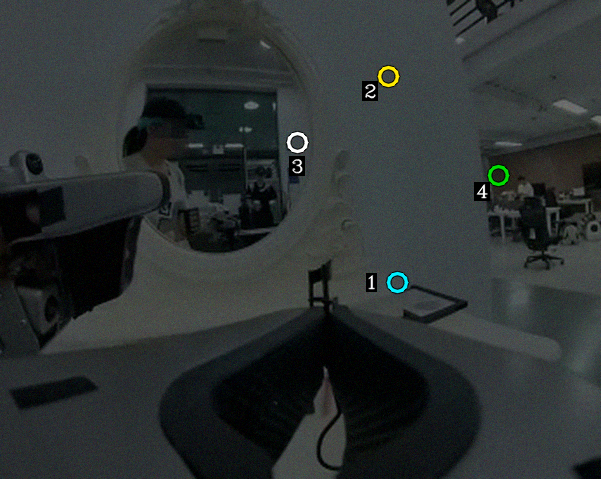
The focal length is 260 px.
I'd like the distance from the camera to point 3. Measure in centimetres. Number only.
60.9
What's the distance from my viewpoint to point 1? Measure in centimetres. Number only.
57.5
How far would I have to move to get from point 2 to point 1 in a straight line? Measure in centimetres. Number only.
57.1
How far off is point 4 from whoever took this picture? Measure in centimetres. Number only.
390.8
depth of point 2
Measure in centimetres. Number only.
62.5
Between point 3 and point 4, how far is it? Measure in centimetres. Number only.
499.1
